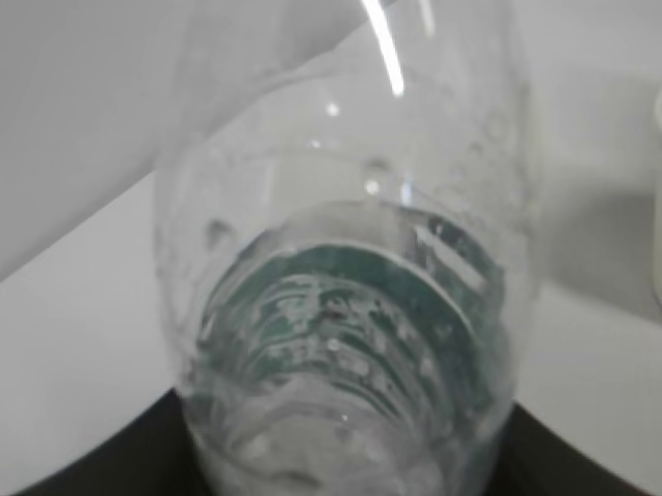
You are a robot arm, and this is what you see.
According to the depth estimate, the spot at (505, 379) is 8 in from the camera.
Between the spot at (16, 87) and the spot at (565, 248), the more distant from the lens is the spot at (16, 87).
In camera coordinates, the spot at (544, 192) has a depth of 11 in.
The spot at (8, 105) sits 11 in from the camera.
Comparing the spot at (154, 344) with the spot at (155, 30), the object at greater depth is the spot at (155, 30).
